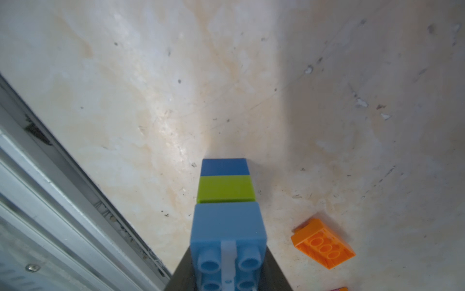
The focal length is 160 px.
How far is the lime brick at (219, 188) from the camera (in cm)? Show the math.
True span ~ 3.0 cm
Endpoints: (198, 189), (253, 188)
Span in the image = sqrt((253 - 198)**2 + (189 - 188)**2) = 55 px
Depth = focal length * true span / span in the image = 160 * 3.0 / 55 = 8.7 cm
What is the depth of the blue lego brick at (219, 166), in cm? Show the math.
True span ~ 3.0 cm
Endpoints: (201, 167), (247, 166)
Span in the image = sqrt((247 - 201)**2 + (167 - 166)**2) = 46 px
Depth = focal length * true span / span in the image = 160 * 3.0 / 46 = 10.4 cm
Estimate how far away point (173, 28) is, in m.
0.080
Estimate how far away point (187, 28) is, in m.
0.080
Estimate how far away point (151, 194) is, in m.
0.129
